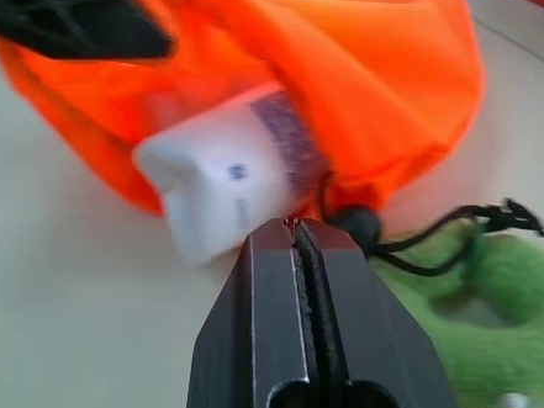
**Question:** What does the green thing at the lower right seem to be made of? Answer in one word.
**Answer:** Plush

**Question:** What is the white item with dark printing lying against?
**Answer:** It is lying against a bright orange piece of fabric that looks like a bag.

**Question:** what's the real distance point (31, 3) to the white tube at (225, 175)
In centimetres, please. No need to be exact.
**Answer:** The distance is about 7cm.

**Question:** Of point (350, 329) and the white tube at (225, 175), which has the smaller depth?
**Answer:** That would be point (350, 329).

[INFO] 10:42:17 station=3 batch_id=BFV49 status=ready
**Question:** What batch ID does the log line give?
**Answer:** The batch ID is BFV49.

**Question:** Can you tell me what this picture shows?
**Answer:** A dark gripper points toward a white printed item beside bright orange fabric, with a black cord and a fuzzy green object nearby on a pale surface.

